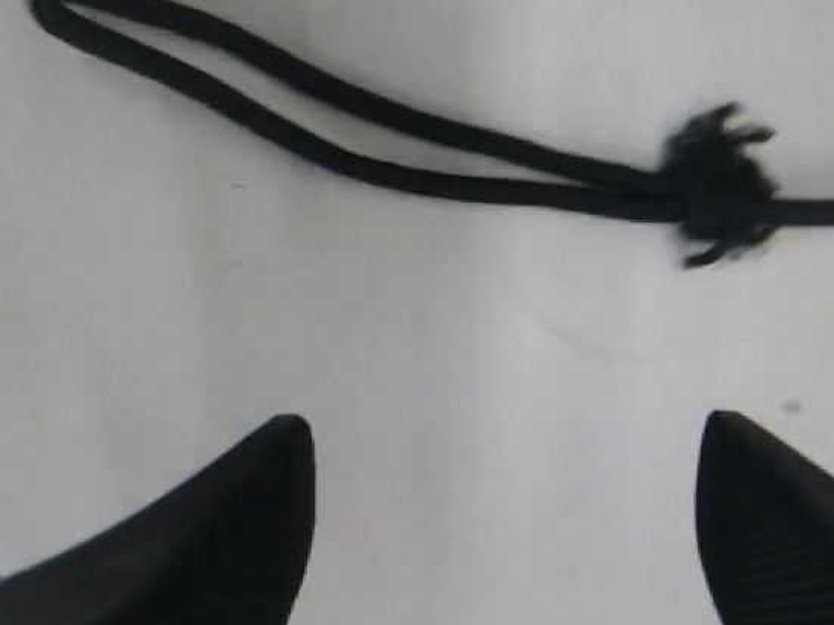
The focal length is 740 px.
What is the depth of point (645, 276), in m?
0.220
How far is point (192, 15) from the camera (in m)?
0.187
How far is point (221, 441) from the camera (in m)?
0.228
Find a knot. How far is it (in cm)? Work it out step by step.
Location: (724, 183)
Edges: (708, 112), (741, 250)
Size in the image = sqrt((741 - 708)^2 + (250 - 112)^2) = 142 px
True size ≈ 4.0 cm
Distance from the camera = focal length * true size / size in the image = 740 * 4.0 / 142 = 20.8 cm
